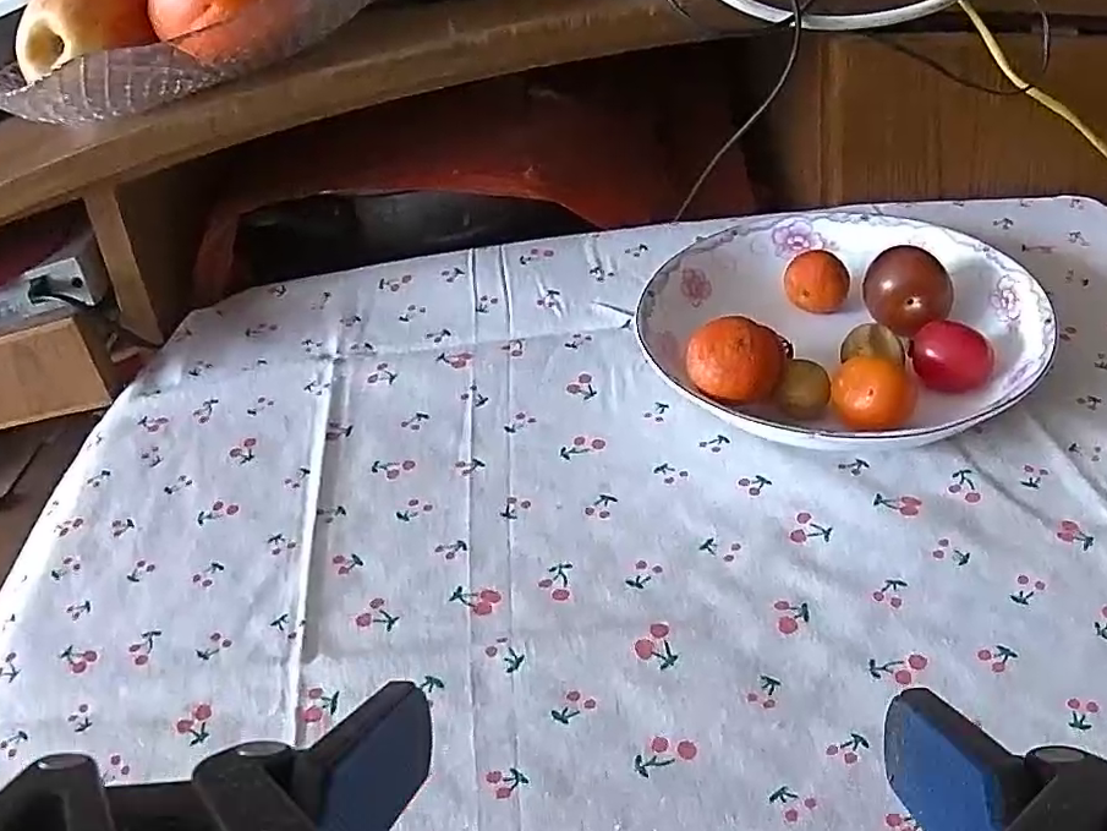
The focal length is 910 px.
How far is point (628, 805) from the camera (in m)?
0.247
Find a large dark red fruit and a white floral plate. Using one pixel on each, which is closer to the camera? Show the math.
Large dark red fruit: pixel (904, 288), depth ≈ 37.7 cm
White floral plate: pixel (734, 271), depth ≈ 43.1 cm
Comparison: 37.7 < 43.1
Answer: large dark red fruit
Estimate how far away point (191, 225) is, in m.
0.481
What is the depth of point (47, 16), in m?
0.328
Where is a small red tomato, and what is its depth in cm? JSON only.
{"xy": [952, 354], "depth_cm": 35.3}
